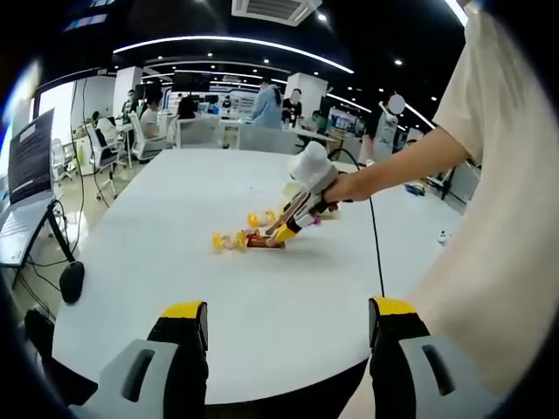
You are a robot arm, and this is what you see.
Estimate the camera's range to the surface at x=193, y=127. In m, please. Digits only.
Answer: 1.58
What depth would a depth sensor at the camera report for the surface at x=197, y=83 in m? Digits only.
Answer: 2.01
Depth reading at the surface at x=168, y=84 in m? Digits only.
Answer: 3.94
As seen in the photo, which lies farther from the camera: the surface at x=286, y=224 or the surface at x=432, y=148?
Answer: surface at x=286, y=224
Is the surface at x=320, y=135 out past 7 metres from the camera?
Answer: No
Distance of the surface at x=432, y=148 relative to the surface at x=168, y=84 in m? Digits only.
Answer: 6.83
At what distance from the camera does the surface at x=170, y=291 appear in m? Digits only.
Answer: 0.25
